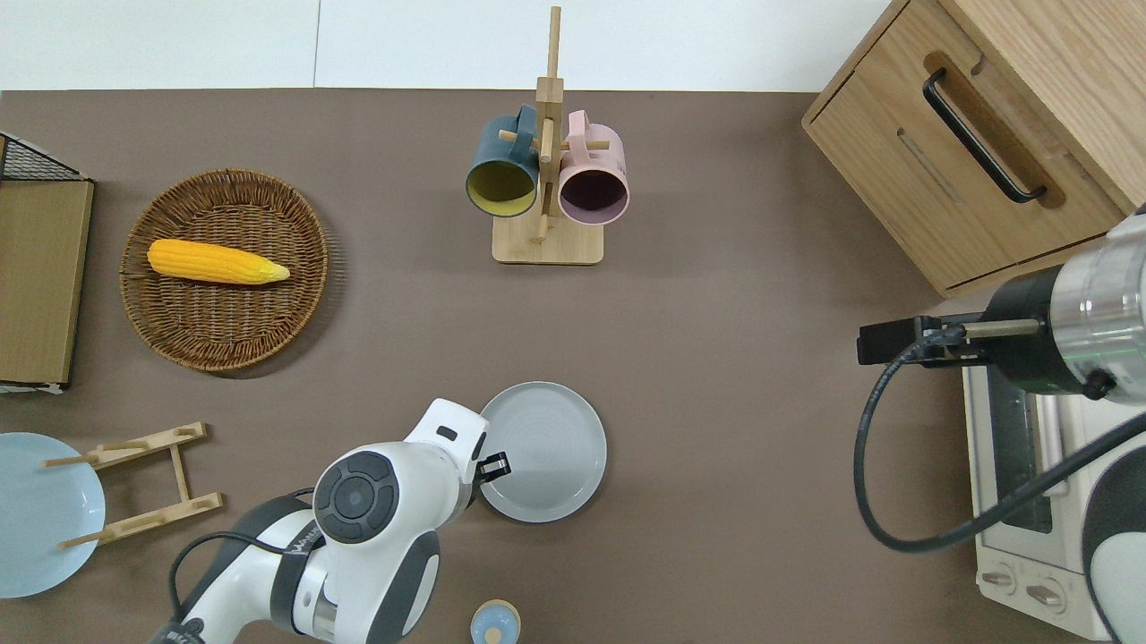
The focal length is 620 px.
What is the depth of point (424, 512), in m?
0.52
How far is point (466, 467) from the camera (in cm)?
61.8
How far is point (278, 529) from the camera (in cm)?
53.1
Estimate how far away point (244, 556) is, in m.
0.51
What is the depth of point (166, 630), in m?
0.46
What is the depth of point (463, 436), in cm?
63.1
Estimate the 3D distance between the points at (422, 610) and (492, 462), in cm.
20.8
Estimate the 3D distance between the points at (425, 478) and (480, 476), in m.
0.18
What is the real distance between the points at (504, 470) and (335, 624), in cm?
27.3
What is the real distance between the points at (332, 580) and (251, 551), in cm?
8.3
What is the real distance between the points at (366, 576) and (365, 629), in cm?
4.5
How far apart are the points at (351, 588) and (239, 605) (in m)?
0.10
